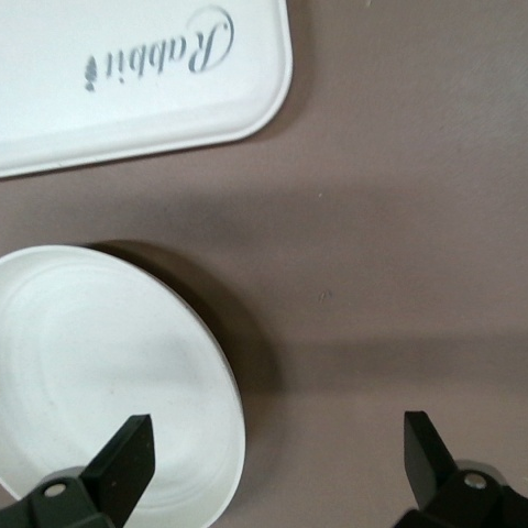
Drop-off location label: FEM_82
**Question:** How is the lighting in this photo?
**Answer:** Fairly dim, with soft shadows

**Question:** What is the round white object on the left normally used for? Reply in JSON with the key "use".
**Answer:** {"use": "holding or serving food"}

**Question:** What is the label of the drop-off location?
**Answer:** The drop-off location is labelled FEM_82.

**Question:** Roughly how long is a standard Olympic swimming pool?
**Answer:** A standard Olympic swimming pool is 50 metres long.

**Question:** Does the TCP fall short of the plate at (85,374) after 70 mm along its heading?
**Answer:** Yes

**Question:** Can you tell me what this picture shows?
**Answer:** A round white dish and part of a white tray with upside-down lettering sit on a brownish surface, with two black gripper fingers at the bottom of the view.

